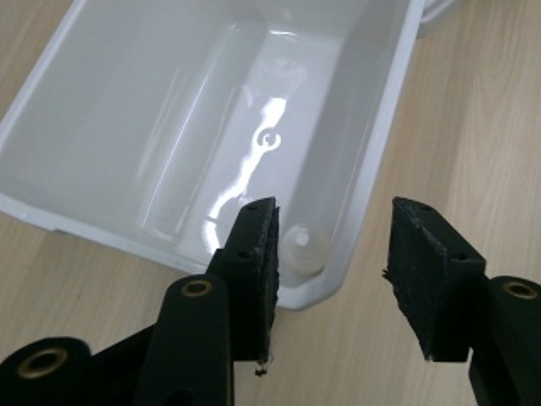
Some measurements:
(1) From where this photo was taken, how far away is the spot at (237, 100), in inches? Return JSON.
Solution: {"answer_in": 12.7}
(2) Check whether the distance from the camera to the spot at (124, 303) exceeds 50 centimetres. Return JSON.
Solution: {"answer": false}
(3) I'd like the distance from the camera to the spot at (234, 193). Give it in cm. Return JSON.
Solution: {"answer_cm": 29.8}
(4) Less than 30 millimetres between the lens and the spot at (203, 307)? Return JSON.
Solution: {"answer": false}
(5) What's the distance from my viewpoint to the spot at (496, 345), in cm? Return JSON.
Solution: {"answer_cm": 6.3}
